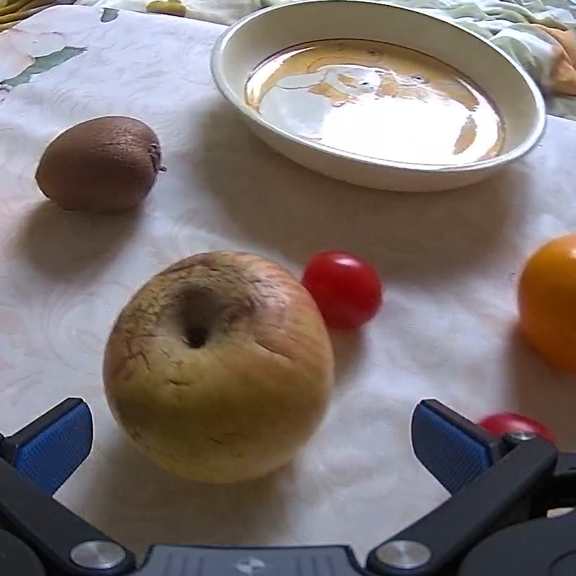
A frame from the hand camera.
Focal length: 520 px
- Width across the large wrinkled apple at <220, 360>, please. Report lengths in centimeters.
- 6.6 centimeters
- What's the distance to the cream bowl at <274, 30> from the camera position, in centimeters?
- 32.0 centimeters
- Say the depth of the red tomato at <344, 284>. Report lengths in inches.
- 7.5 inches
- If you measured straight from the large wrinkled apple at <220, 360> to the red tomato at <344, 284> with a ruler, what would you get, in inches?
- 2.9 inches
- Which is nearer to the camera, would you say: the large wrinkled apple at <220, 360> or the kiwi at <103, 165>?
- the large wrinkled apple
